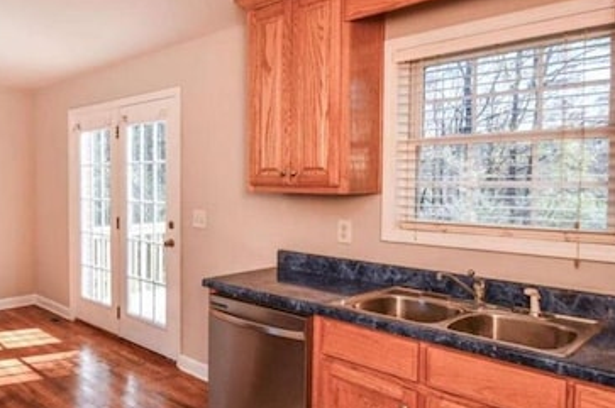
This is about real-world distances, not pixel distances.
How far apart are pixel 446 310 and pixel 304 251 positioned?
94 cm

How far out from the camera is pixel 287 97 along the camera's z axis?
2713 mm

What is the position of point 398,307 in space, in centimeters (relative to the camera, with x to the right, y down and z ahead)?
(40, 46, 244)

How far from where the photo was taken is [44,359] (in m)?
3.83

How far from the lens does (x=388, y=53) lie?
2.64 meters

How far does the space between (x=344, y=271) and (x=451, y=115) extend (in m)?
0.95

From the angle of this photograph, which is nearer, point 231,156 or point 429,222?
point 429,222

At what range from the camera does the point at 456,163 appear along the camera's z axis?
2.53 m

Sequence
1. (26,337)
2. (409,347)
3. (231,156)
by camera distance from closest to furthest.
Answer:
(409,347), (231,156), (26,337)

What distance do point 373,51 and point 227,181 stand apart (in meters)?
1.35

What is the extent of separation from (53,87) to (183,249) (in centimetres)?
267

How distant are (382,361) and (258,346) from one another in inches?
24.8

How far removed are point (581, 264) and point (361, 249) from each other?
97cm

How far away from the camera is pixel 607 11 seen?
206 cm

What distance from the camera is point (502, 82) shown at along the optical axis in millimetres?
2380

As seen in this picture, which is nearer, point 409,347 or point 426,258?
point 409,347

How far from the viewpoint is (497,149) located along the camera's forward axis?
2.42m

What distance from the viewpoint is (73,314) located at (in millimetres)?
4891

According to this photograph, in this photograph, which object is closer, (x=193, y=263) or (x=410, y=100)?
(x=410, y=100)

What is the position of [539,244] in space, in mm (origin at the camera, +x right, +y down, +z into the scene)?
(919, 160, 2261)

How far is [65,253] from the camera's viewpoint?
4941 millimetres

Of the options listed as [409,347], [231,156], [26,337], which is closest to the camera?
[409,347]

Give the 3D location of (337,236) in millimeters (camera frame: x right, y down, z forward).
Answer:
(152, 173, 2873)
